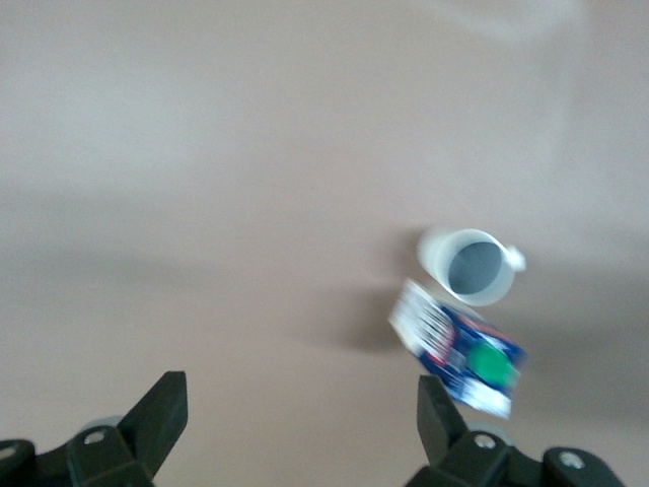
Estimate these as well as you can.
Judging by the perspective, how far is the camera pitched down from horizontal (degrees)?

82

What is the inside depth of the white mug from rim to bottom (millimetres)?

96

